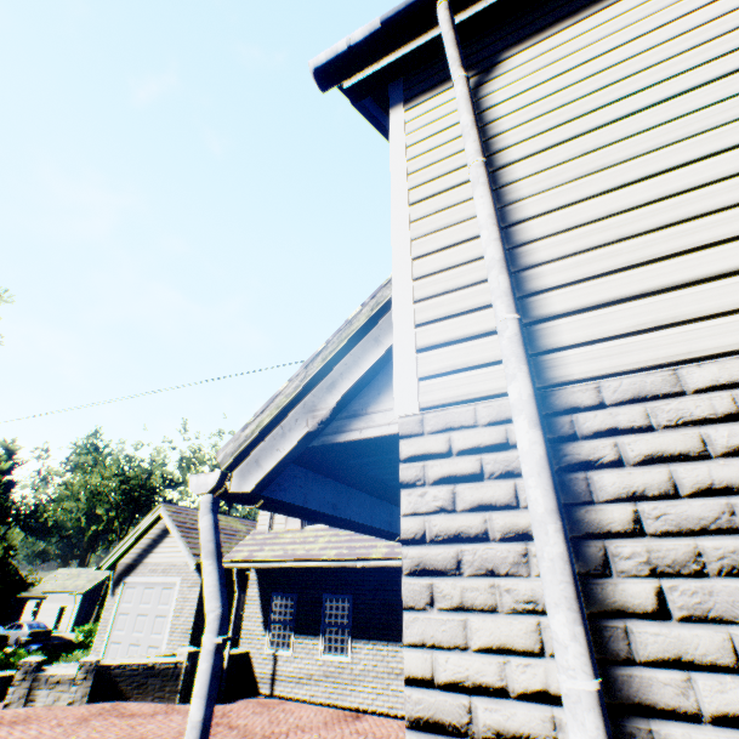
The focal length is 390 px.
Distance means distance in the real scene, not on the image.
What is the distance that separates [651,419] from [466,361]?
2.52 feet

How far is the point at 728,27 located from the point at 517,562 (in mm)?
2969

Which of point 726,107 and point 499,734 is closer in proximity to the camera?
point 499,734

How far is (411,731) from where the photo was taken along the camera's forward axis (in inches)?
53.7

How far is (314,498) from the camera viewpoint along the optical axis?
9.39 feet

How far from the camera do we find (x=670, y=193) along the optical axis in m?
1.80

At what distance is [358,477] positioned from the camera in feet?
9.97

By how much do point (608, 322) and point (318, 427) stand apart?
1.60m

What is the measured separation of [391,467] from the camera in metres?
2.78

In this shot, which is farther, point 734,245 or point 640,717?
point 734,245

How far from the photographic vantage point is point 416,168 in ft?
9.14

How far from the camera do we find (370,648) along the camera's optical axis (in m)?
10.8

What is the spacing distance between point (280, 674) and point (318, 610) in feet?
6.55

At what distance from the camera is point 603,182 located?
1991 mm

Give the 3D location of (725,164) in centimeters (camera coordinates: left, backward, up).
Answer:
(-161, -173, 93)

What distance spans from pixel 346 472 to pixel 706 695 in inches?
84.3

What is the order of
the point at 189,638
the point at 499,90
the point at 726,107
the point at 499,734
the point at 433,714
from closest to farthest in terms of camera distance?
the point at 499,734 → the point at 433,714 → the point at 726,107 → the point at 499,90 → the point at 189,638

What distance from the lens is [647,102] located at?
82.2 inches

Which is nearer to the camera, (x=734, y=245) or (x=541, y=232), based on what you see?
(x=734, y=245)

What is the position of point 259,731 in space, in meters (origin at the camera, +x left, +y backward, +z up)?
(2.40, -8.53, -7.85)

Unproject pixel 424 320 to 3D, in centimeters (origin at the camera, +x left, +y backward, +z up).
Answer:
(-30, -214, 27)

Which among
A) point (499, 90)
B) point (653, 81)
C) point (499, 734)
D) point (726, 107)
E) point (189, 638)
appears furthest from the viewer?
point (189, 638)

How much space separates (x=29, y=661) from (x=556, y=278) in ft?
46.7
